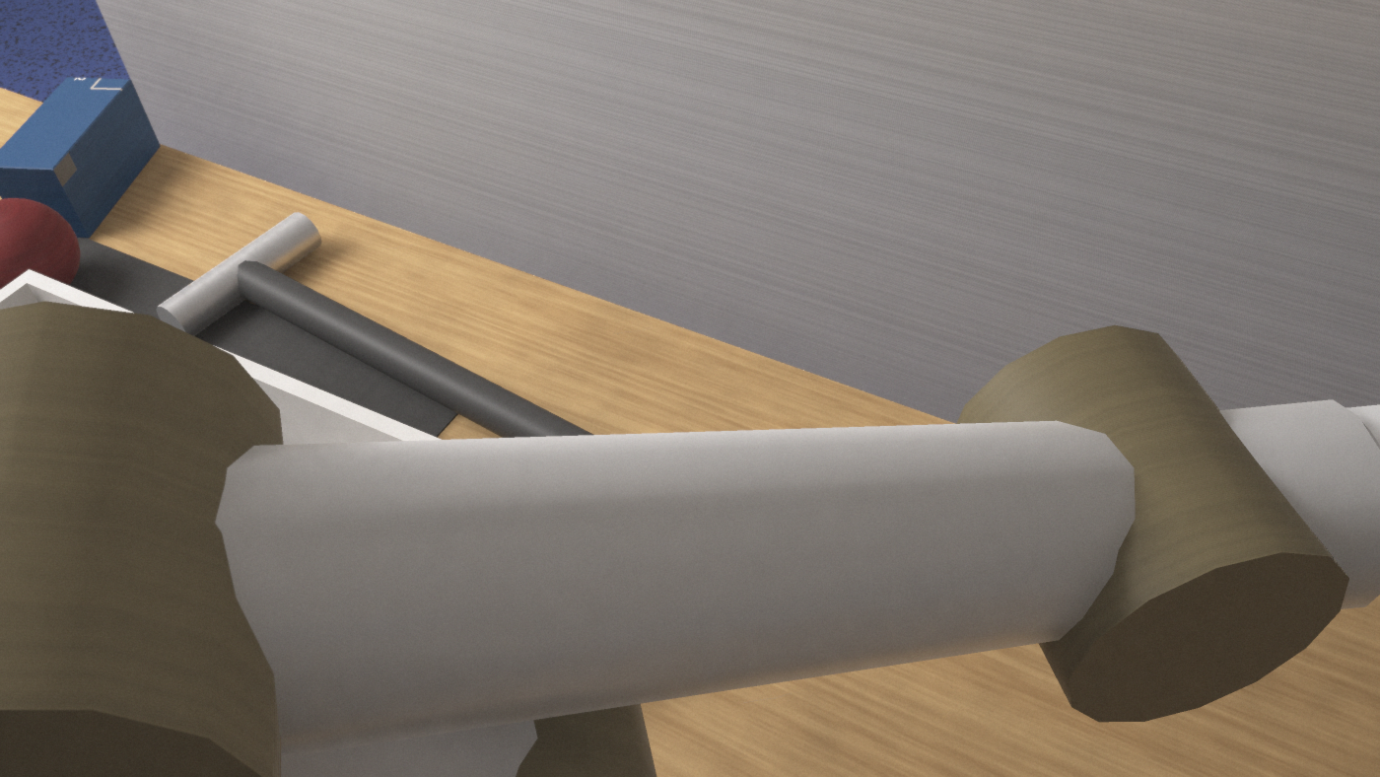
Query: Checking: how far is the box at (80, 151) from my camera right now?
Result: Seen from the camera, the box at (80, 151) lies at a depth of 77.9 centimeters.
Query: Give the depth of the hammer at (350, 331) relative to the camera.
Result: The hammer at (350, 331) has a depth from the camera of 68.1 centimeters.
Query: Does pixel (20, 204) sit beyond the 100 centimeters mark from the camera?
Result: no
